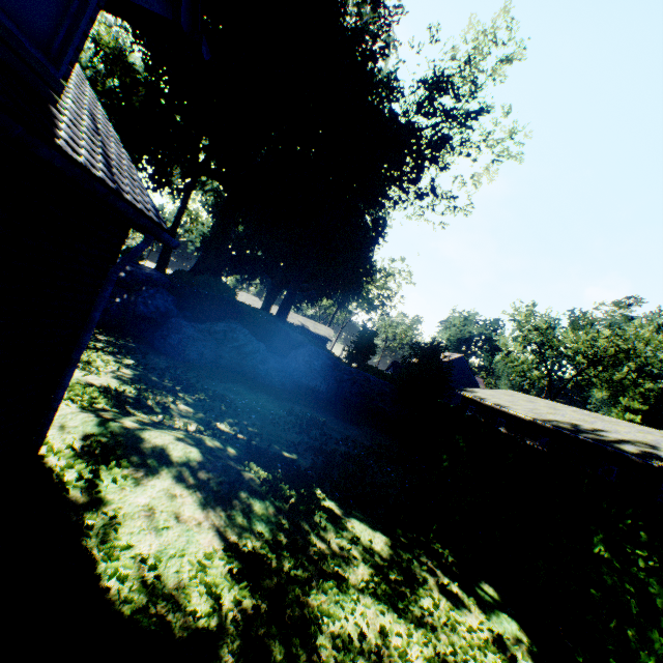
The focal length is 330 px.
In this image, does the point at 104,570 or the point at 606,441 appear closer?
the point at 104,570

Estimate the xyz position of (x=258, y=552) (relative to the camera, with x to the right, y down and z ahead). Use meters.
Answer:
(-0.92, 2.79, 4.18)

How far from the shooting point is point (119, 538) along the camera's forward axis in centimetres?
345

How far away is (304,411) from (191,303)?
313 inches

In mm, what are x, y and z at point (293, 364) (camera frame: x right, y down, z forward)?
(-2009, 1733, 17609)

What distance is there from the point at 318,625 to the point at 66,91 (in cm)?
649

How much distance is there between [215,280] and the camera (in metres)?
21.7

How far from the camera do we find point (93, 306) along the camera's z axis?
4.38m

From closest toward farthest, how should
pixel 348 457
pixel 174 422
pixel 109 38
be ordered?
pixel 174 422 → pixel 348 457 → pixel 109 38

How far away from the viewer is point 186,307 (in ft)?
52.7

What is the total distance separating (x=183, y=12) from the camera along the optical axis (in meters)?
3.44

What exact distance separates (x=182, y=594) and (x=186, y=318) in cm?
1391

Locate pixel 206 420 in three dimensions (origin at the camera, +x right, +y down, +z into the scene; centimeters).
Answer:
(-312, 221, 827)

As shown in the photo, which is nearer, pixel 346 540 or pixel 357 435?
pixel 346 540

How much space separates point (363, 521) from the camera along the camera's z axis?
240 inches

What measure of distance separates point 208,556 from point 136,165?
120ft

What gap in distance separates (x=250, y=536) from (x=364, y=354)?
126 feet

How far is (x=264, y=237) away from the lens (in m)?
42.3

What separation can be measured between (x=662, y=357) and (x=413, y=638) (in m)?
57.5

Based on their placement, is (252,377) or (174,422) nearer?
(174,422)

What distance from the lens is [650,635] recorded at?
4074 millimetres

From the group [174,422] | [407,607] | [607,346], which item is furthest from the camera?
[607,346]

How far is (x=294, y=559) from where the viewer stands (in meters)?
4.25
